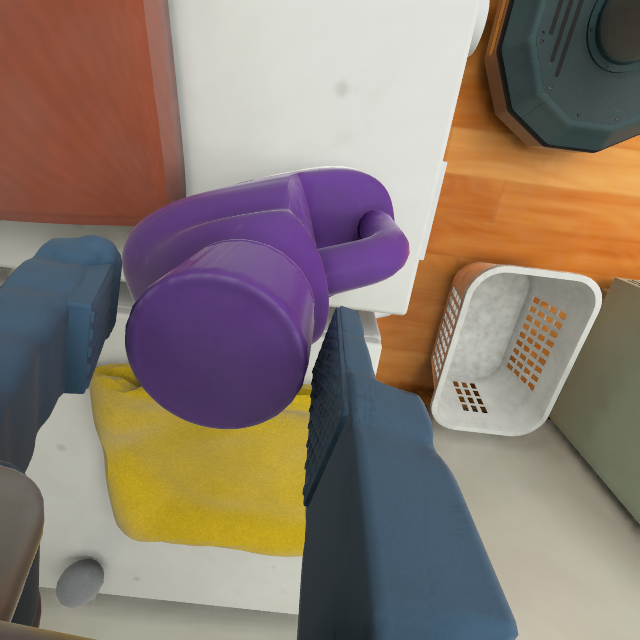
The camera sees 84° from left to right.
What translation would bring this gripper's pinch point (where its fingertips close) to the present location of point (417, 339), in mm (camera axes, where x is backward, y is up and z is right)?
(-1225, -68, 378)

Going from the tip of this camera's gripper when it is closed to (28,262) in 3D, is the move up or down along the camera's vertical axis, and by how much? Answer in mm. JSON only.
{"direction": "up", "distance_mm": 23}

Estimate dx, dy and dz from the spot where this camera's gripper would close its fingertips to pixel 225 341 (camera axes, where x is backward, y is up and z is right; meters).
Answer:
(0.039, 0.001, -0.029)

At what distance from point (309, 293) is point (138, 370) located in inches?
2.50

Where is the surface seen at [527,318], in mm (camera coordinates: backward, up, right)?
(-1317, 6, 776)

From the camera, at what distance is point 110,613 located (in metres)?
0.677

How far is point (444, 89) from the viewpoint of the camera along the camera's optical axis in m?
0.318

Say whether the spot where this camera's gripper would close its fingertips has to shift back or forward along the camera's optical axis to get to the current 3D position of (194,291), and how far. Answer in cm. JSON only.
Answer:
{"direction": "back", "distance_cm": 4.5}

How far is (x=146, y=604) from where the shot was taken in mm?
697

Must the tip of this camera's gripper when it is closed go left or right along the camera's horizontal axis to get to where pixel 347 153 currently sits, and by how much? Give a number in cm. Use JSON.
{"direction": "right", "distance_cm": 2.6}

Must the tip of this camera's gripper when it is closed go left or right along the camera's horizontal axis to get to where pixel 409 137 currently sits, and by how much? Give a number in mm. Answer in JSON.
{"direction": "right", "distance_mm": 84}

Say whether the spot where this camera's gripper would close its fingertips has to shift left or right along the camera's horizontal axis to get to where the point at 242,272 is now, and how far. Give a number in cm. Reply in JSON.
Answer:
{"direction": "left", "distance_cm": 2.3}

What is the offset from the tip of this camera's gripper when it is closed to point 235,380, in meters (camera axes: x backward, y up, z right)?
(0.034, -0.011, -0.028)

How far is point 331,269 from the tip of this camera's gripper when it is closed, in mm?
36

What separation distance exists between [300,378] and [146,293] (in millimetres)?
51

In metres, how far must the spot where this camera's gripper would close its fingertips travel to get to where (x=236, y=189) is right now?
0.089

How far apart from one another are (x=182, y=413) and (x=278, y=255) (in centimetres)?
6.4

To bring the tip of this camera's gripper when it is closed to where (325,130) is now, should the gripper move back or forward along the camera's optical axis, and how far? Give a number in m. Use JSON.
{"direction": "forward", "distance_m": 0.190}

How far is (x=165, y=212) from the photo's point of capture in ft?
0.576

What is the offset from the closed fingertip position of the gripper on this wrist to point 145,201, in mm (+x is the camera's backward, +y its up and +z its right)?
(-168, 113, -156)
